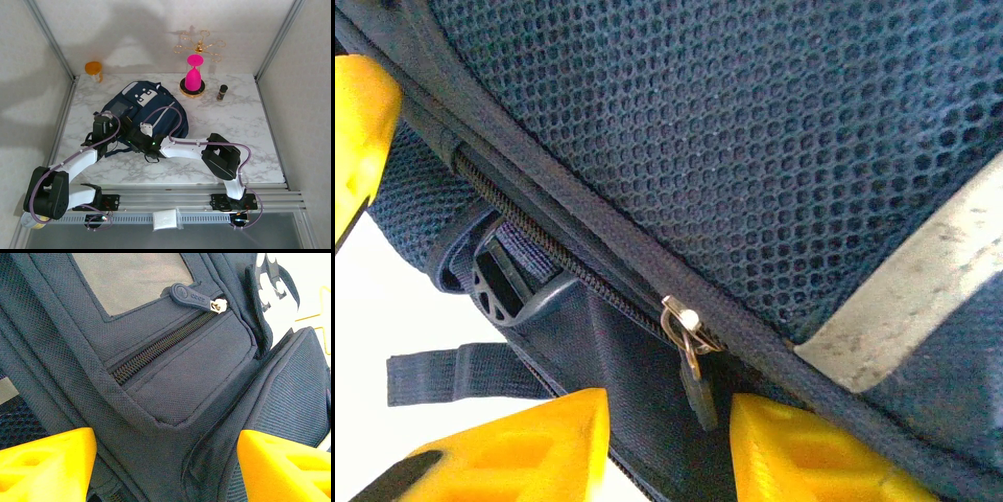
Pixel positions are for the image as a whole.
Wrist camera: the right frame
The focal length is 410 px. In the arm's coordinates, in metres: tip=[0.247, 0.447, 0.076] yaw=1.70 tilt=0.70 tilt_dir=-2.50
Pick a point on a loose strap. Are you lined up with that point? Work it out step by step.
Loose strap: pixel (461, 373)
Spot straight below the gripper: (676, 410)
Offset right in the image ~ -0.125 m
Offset up in the image ~ -0.003 m
Image right, in the arm's axes = (cos(yaw), sin(yaw)) = (cos(1.70), sin(1.70)) = (-0.129, 0.992)
Image up, in the arm's axes = (-sin(yaw), cos(yaw)) = (-0.992, -0.129)
Move = offset right * image right + offset up * image up = -0.125 * (-0.129, 0.992) + (-0.003) * (-0.992, -0.129) = (0.019, -0.124) m
New position = tip + move = (0.247, 0.447) + (0.019, -0.124) = (0.266, 0.323) m
Distance to move = sqrt(0.019**2 + (-0.124)**2) = 0.125 m
Lined up (within 0.02 m)? 0.125 >= 0.02, so no
